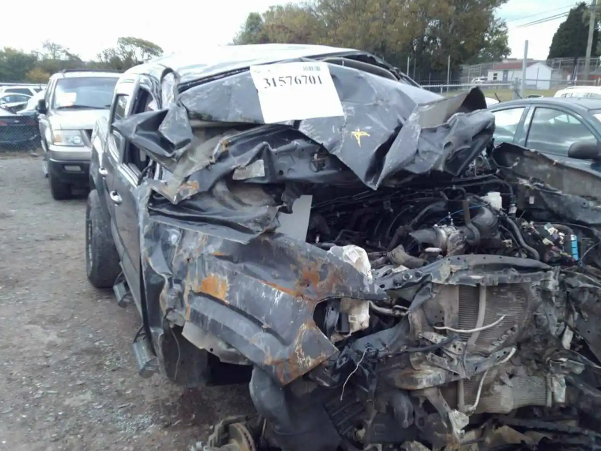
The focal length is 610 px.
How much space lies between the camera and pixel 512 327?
243 centimetres

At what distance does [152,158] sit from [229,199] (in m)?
0.52

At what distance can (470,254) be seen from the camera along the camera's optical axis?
2.57 meters

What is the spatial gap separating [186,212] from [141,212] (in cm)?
38

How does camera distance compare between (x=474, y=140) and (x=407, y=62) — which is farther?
(x=407, y=62)

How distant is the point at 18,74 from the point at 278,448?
4118 centimetres

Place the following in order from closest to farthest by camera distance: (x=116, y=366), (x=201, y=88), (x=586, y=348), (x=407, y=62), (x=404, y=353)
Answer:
(x=404, y=353), (x=586, y=348), (x=201, y=88), (x=116, y=366), (x=407, y=62)

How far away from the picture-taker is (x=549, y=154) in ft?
20.8

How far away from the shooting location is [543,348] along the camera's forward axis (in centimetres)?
250

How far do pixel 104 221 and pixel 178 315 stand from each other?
2.78 meters

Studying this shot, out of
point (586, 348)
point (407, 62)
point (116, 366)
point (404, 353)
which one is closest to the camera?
point (404, 353)

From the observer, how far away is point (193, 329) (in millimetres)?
2688

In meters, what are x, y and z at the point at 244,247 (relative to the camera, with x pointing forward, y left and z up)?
(2.62, 0.24, -0.10)

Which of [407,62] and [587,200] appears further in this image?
[407,62]

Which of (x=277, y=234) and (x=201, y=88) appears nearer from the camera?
(x=277, y=234)

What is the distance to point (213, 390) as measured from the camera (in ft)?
13.0

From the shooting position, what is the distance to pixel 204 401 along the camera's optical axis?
3808 millimetres

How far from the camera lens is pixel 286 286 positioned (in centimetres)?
240

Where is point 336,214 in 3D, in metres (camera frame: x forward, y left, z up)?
(3.57, -0.21, 0.06)

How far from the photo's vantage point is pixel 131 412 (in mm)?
3724

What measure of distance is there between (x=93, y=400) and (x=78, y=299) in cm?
185

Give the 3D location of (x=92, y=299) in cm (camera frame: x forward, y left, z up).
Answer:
(553, 187, -67)

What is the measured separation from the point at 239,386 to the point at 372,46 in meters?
37.8
